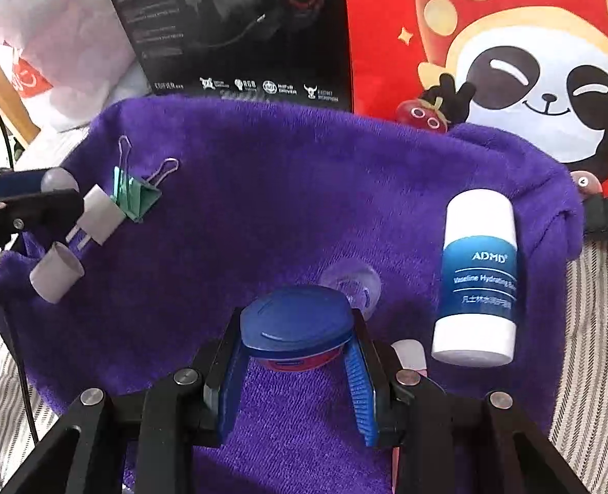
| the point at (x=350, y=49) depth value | 6.1 inches |
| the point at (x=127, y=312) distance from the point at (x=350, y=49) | 7.9 inches |
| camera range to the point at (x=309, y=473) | 4.3 inches |
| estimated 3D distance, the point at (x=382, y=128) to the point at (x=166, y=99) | 6.3 inches |
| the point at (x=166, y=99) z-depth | 8.0 inches |
